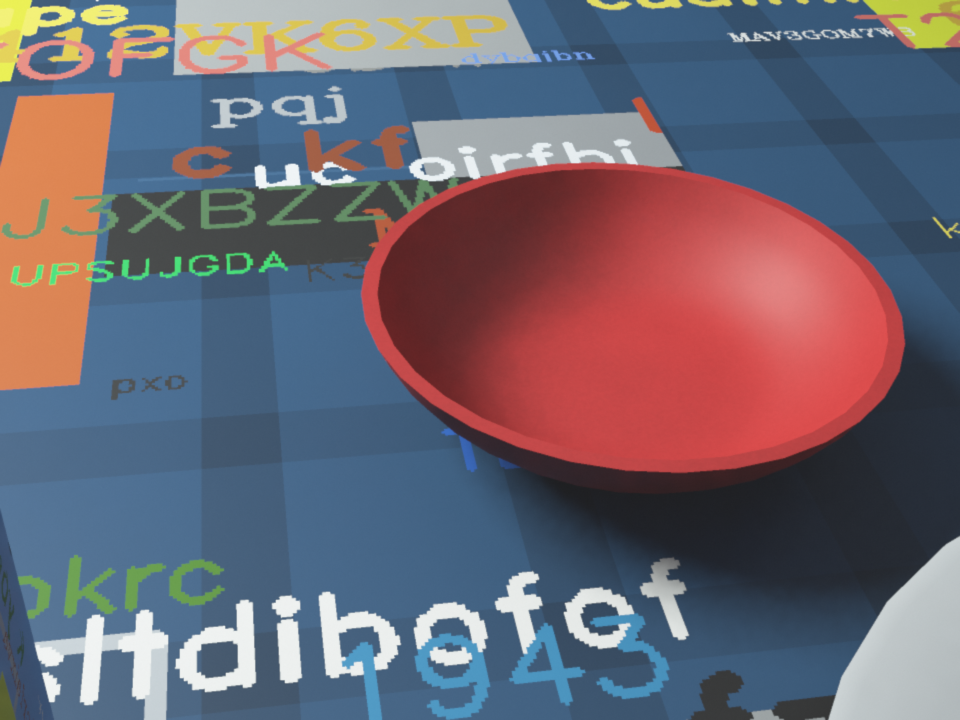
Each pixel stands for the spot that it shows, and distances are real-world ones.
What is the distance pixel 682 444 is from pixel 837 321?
4.3 cm

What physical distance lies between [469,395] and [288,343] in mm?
44

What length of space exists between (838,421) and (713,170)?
132mm

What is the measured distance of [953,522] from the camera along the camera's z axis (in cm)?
23.4

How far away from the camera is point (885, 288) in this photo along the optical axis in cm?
25.0

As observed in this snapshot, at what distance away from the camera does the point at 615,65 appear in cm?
38.5

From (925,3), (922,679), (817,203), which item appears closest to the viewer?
(922,679)

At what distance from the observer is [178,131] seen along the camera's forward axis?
341mm

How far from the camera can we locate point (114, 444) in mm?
242

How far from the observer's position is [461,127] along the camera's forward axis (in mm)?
349

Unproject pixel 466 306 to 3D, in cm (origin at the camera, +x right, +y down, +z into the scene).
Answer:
(-0.3, -1.1, 26.8)

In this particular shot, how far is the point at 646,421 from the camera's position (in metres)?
0.247

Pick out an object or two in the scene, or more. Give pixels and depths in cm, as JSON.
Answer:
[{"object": "bowl", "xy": [631, 325], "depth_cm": 27.2}]

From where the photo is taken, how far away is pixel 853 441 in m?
0.251

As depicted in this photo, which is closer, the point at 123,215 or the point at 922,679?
the point at 922,679

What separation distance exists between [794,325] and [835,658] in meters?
0.079

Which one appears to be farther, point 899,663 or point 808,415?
point 808,415

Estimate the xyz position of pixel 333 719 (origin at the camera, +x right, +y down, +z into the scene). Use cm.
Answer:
(-2.2, 5.4, 19.4)
